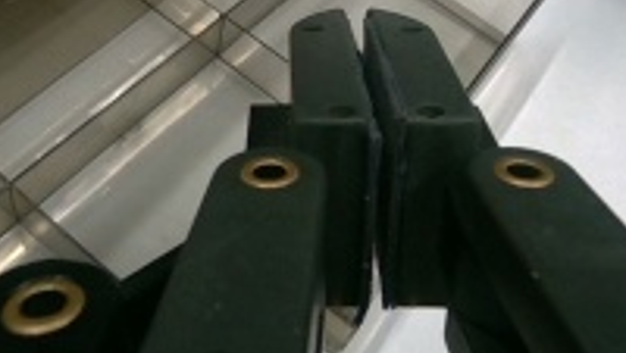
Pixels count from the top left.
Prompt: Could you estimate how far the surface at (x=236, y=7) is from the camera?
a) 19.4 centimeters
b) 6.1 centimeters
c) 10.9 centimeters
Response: a) 19.4 centimeters

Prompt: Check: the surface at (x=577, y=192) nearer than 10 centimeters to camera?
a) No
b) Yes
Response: b) Yes

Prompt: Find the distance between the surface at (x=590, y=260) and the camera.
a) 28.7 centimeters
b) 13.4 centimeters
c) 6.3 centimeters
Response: c) 6.3 centimeters

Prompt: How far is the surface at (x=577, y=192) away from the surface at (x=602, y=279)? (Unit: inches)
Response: 0.6 inches

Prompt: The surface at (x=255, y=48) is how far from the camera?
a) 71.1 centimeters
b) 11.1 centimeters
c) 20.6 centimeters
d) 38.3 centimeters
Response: c) 20.6 centimeters

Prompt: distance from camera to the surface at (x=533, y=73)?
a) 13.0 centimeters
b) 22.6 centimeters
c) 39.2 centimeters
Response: b) 22.6 centimeters

